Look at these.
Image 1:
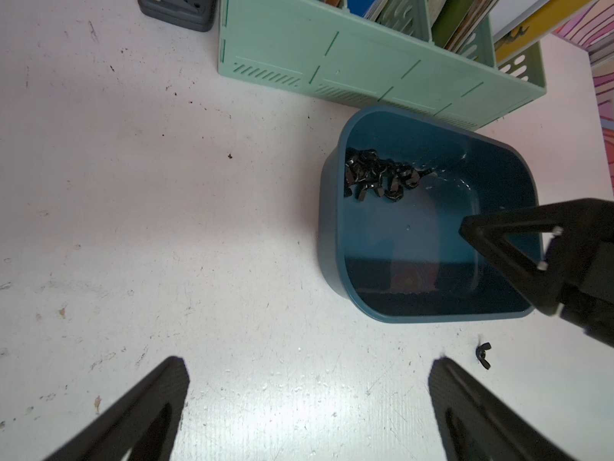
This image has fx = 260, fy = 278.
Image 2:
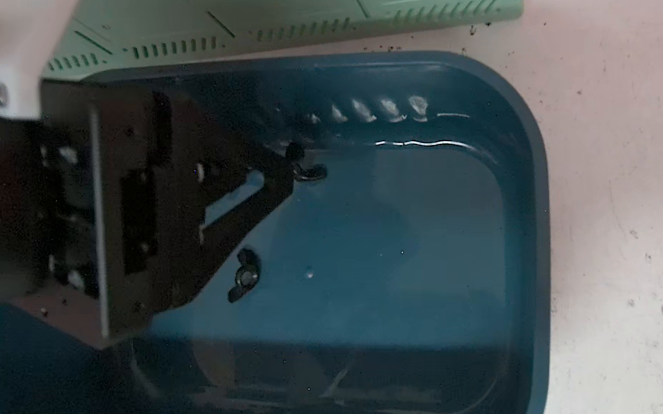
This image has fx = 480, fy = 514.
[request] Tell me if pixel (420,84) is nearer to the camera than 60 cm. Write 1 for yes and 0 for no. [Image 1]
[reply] 1
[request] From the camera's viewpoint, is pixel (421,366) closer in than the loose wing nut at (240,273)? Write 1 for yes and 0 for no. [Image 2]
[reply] 1
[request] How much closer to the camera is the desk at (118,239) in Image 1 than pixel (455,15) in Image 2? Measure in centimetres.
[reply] 6.6 cm.
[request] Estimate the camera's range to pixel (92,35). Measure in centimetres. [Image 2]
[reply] 31.7 cm.
